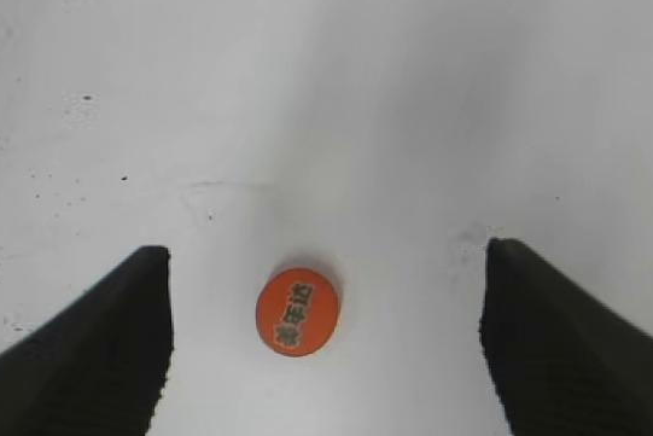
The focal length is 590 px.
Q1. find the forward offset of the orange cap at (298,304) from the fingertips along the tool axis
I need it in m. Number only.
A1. 0.066

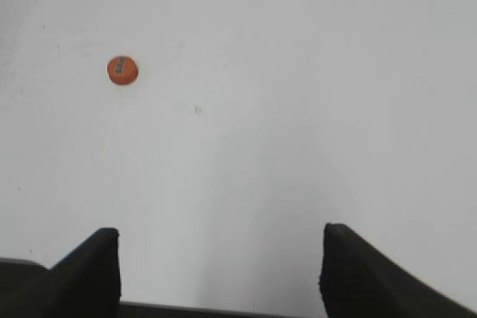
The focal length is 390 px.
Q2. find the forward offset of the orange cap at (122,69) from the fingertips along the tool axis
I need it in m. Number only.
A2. 0.292

